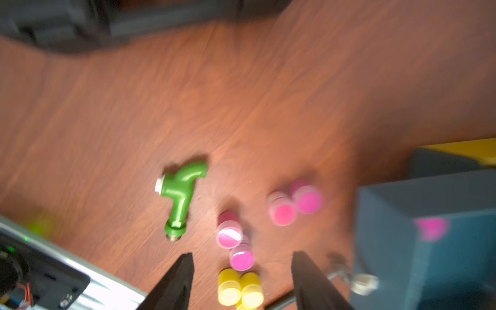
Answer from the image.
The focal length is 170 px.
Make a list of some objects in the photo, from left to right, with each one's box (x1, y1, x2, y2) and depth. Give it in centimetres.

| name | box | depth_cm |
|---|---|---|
| green pipe fitting | [155, 162, 208, 241] | 21.1 |
| pink cylinder | [216, 211, 243, 249] | 22.4 |
| yellow cylinder | [218, 268, 241, 306] | 25.5 |
| pink cylinder | [229, 238, 255, 271] | 23.7 |
| yellow cylinder | [241, 272, 264, 309] | 26.3 |
| pink cylinder | [267, 191, 297, 226] | 22.4 |
| pink cylinder | [290, 180, 323, 214] | 22.4 |

